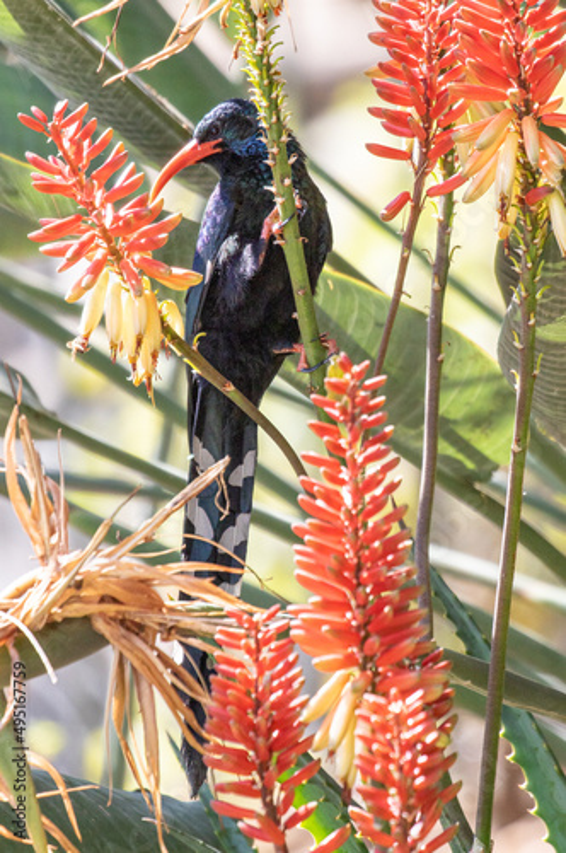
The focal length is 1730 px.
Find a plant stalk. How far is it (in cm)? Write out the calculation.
Location: (507, 543)
Edges: (486, 850), (527, 220)
Size in the image = √((527 − 486)² + (850 − 220)²) = 631 px
True size ≈ 29.3 cm
Depth = focal length × true size ÷ size in the image = 1730 × 29.3 ÷ 631 = 80.3 cm
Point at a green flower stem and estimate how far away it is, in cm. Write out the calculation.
Location: (432, 396)
Edges: (428, 635), (449, 154)
Size in the image = √((449 − 428)² + (635 − 154)²) = 481 px
True size ≈ 24.1 cm
Depth = focal length × true size ÷ size in the image = 1730 × 24.1 ÷ 481 = 86.7 cm
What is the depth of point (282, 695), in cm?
69.1
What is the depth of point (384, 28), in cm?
82.0
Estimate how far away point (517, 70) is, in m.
0.771
